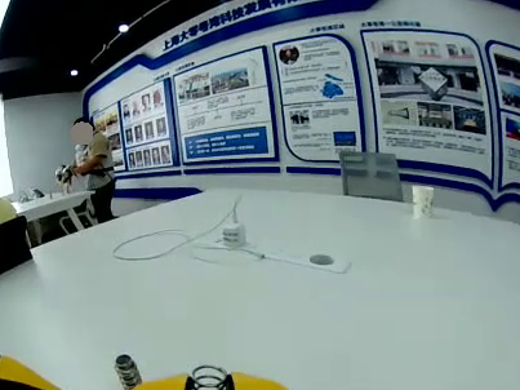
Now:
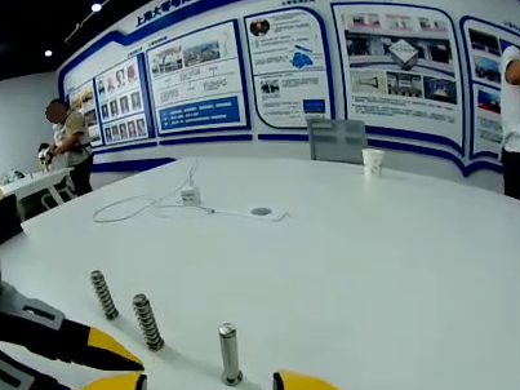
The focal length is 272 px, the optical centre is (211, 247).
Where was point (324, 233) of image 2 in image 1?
[399, 288]
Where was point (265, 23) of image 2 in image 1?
[294, 51]
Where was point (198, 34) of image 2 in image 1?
[226, 60]
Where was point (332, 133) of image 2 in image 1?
[363, 167]
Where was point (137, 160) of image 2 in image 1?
[161, 188]
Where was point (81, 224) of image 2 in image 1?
[103, 258]
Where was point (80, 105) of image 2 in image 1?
[104, 128]
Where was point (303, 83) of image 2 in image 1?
[334, 114]
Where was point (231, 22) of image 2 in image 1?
[260, 49]
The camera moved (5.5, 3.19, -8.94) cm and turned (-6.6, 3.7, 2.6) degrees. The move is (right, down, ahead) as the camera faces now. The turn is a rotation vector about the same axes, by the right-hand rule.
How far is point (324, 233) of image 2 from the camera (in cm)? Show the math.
In image 1: (399, 288)
Lens distortion: too large to triangulate
Estimated depth ~ 41.0 cm
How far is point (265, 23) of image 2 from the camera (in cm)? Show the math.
In image 1: (294, 51)
Lens distortion: too large to triangulate
Estimated depth ~ 164.4 cm
